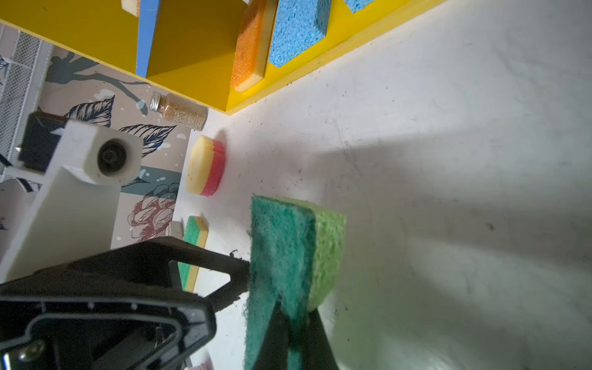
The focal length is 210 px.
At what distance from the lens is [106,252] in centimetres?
12.3

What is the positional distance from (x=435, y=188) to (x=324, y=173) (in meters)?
0.083

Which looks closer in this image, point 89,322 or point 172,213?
point 89,322

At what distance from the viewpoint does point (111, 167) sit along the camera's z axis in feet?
0.420

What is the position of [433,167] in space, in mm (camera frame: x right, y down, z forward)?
(75, -7, 112)

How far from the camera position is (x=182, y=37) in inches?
12.72

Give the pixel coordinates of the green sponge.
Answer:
[281,244]

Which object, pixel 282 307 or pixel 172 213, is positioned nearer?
pixel 282 307

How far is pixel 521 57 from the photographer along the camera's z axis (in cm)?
9.3

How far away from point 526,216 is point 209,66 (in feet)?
1.349

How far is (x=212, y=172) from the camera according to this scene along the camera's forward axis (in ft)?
1.162

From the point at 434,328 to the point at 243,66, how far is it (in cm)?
31.2

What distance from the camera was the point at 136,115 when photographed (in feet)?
2.051

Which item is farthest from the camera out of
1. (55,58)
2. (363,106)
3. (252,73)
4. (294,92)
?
(55,58)

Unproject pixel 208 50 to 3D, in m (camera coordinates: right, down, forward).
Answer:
(-0.147, -0.207, 0.349)

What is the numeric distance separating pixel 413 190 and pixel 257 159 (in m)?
0.197

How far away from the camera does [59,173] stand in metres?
0.105

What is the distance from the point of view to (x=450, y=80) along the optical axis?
11.3 centimetres
